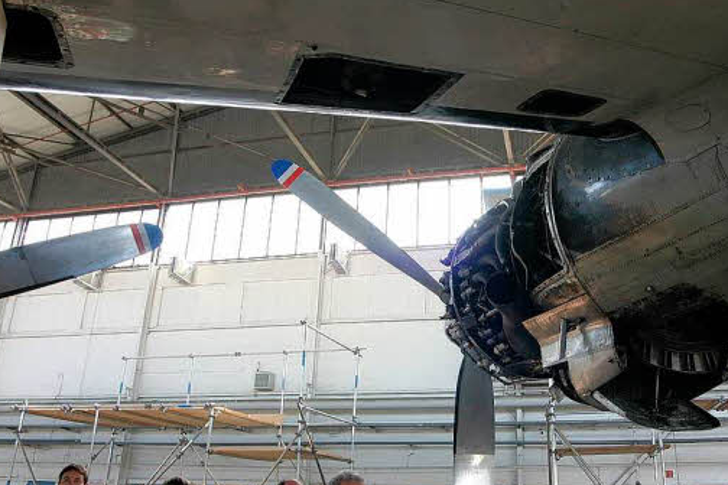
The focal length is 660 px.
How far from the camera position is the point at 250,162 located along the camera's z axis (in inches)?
836

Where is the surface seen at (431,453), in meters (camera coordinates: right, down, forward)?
(1.82, 5.65, 17.12)

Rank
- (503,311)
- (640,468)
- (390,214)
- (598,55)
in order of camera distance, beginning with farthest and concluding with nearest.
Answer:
(390,214), (640,468), (503,311), (598,55)

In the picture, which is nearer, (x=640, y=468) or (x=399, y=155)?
(x=640, y=468)

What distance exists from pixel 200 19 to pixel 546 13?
1.35m

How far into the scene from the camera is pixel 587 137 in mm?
3695

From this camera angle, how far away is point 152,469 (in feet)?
62.9

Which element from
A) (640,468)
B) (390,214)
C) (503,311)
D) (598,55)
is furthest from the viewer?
(390,214)

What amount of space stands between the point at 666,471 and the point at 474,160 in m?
9.49

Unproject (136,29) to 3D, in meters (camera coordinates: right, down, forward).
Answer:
(-0.88, -0.82, 2.77)

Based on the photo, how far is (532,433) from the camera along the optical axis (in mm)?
16365

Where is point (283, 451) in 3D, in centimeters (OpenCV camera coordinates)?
(-163, 436, 1369)

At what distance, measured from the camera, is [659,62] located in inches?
114

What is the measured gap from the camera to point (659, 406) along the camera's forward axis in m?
4.38

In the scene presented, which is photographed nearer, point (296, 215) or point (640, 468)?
point (640, 468)

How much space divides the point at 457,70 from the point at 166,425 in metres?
15.2

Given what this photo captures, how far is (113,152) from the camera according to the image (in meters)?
23.0

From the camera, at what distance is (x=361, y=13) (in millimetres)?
2649

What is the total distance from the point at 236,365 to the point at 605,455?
10581 mm

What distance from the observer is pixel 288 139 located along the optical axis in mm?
20901

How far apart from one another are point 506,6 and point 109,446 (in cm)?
1951

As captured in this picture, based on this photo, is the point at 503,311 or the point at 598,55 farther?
the point at 503,311

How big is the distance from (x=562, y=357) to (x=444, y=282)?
1.57 m
